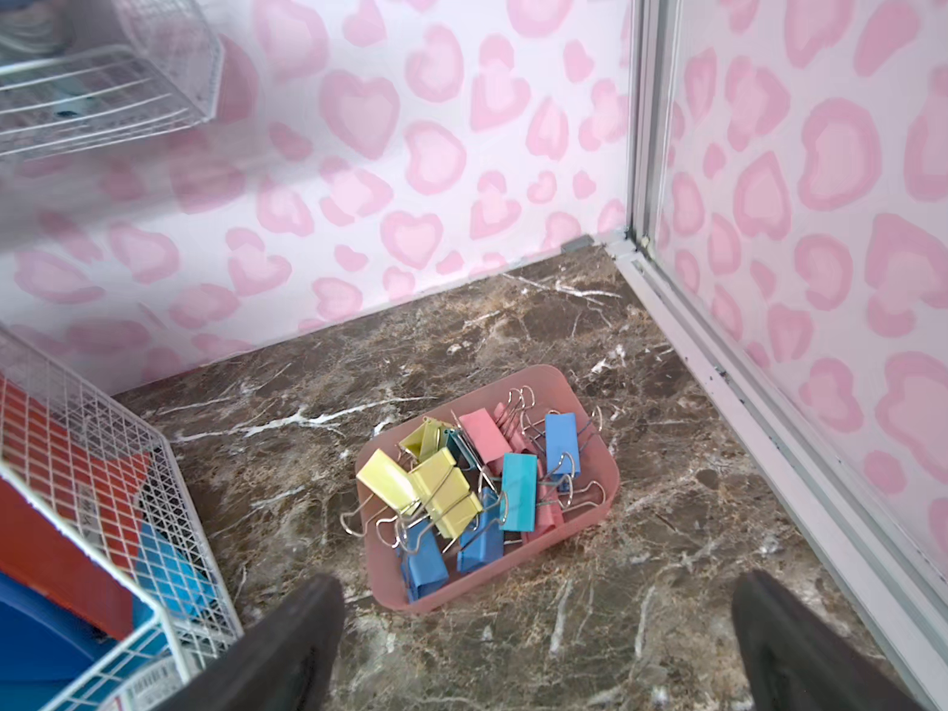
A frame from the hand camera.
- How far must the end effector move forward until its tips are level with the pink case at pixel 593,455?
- 19 cm
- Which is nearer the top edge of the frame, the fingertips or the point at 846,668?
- The fingertips
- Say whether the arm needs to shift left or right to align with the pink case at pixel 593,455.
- Right
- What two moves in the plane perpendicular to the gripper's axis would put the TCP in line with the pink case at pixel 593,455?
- 4 cm to the right; 11 cm down
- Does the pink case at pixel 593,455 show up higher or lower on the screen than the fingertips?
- Higher
